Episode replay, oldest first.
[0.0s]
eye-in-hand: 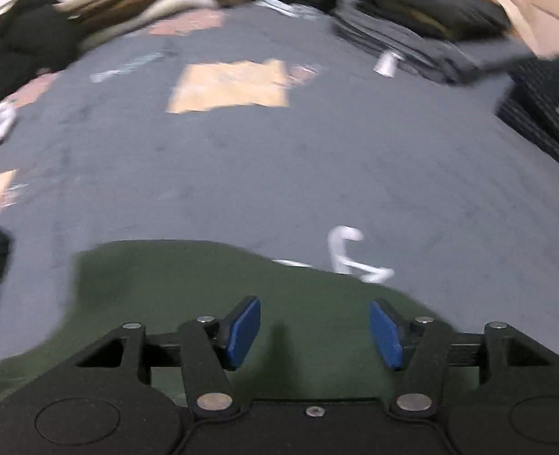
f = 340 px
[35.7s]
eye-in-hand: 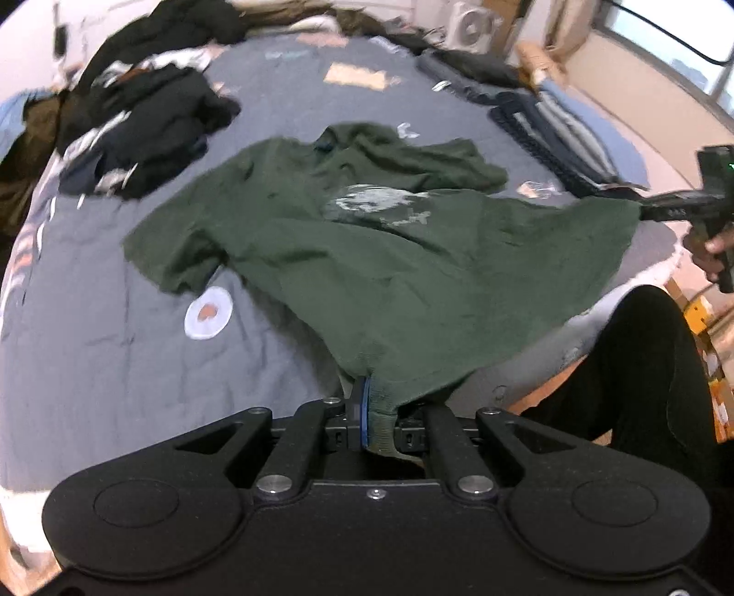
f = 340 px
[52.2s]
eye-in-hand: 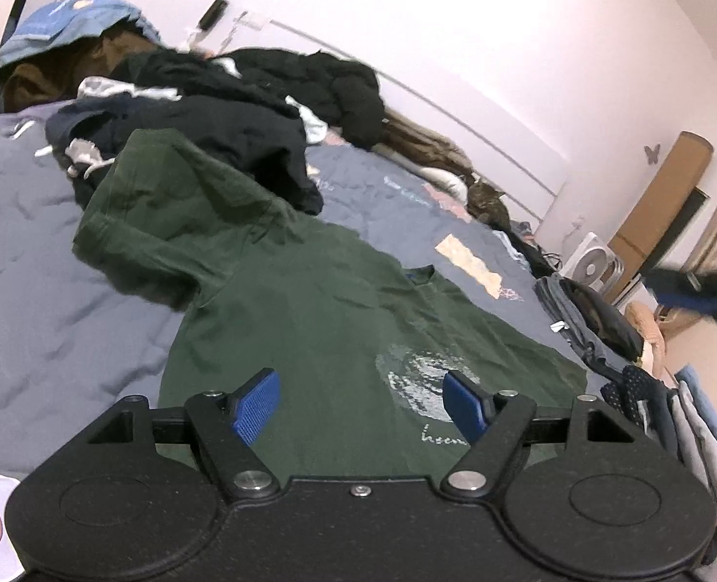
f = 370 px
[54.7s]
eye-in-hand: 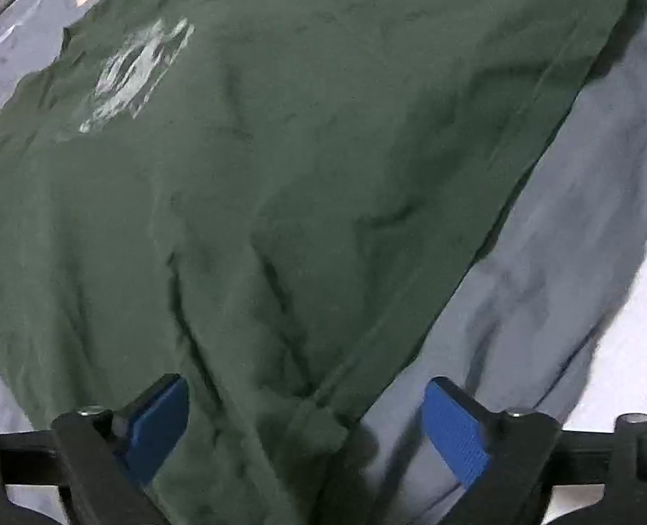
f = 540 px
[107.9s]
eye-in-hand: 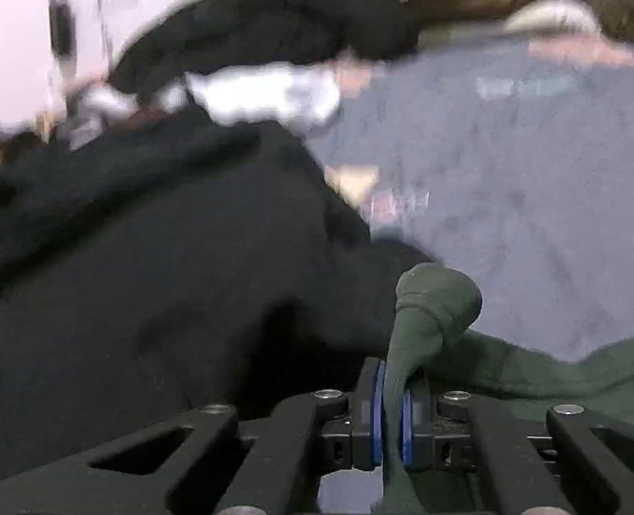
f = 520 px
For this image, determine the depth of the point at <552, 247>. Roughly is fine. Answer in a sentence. Its depth is about 37 centimeters.
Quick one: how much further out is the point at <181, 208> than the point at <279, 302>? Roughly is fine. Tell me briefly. By about 5 centimeters.
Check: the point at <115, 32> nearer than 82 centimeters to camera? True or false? false
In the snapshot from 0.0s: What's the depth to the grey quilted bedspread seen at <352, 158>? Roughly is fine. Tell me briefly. Maybe 38 centimeters.
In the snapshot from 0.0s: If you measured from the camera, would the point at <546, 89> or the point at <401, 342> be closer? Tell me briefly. Going with the point at <401, 342>.
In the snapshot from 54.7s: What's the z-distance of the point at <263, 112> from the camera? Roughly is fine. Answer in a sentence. Its depth is about 30 centimeters.
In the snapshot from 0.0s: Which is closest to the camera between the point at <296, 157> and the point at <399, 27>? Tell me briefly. The point at <296, 157>, it seems.
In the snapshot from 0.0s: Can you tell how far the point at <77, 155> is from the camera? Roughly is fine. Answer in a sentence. I'd say 45 centimeters.
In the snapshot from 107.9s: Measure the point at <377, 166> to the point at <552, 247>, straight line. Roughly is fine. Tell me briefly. approx 24 centimeters
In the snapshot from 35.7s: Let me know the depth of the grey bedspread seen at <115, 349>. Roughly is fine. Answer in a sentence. Its depth is about 33 centimeters.
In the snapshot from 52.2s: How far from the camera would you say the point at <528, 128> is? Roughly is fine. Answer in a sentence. I'd estimate 160 centimeters.
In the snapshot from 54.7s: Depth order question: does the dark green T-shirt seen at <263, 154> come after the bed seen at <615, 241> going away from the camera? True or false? true
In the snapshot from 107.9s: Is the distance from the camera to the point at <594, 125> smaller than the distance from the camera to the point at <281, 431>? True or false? false
